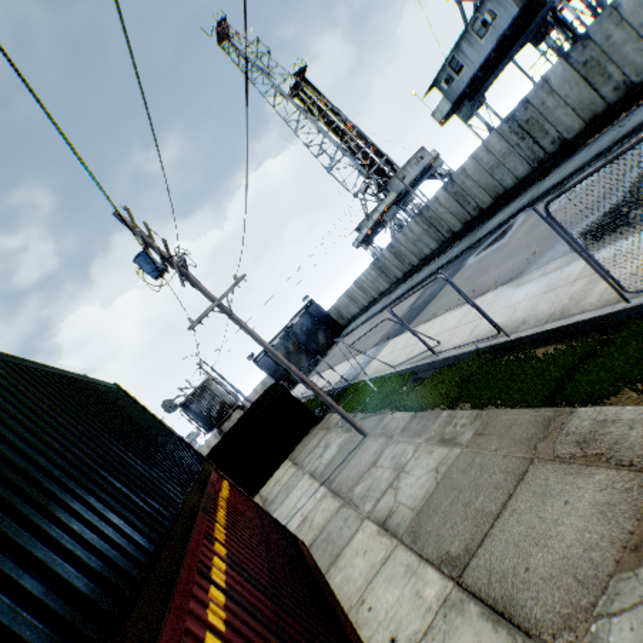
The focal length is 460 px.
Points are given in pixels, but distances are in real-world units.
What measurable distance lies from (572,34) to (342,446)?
1095 inches

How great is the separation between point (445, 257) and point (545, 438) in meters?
25.8

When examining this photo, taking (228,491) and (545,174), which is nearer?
(228,491)

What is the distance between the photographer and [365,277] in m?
46.3

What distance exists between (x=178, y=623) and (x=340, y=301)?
5403 cm

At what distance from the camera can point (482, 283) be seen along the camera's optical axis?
17219 millimetres

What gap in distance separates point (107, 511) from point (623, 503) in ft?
15.6

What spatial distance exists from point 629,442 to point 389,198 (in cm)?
4797

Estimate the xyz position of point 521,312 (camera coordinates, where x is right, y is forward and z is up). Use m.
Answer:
(4.89, 10.72, 0.19)

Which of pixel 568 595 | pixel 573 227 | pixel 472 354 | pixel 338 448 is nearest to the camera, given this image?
pixel 568 595

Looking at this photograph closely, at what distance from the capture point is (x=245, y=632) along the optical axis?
3.63 metres

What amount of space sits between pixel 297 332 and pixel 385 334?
31319mm

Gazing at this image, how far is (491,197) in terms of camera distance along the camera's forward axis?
2623 cm

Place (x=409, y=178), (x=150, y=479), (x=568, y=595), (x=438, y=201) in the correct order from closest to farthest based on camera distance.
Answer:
(x=568, y=595)
(x=150, y=479)
(x=438, y=201)
(x=409, y=178)

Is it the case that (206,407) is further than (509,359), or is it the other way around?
(206,407)

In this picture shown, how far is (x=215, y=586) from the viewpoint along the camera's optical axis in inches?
164

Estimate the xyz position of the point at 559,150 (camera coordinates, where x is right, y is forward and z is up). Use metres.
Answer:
(11.33, 20.96, 8.05)

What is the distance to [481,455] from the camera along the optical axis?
7.30m

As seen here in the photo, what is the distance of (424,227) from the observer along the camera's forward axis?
33023mm

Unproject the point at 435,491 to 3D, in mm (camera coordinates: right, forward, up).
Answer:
(2017, 7701, -2979)

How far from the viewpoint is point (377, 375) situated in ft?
64.5

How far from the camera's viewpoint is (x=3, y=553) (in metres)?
2.25

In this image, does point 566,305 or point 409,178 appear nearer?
point 566,305
